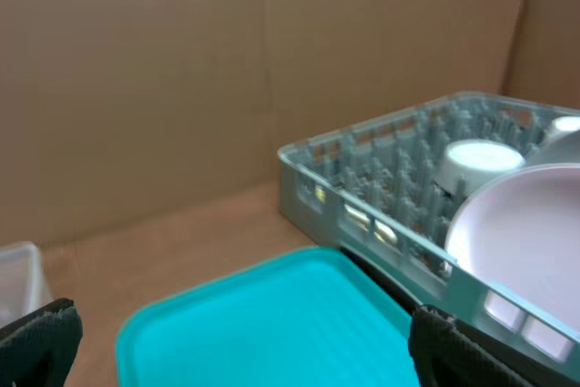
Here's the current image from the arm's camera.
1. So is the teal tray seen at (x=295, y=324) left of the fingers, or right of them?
Right, I think.
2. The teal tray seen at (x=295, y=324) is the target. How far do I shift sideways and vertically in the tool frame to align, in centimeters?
Move the gripper 5.7 centimeters right and 23.5 centimeters down.
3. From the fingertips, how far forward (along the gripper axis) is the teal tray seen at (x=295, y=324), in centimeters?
Around 22.1 centimeters forward.
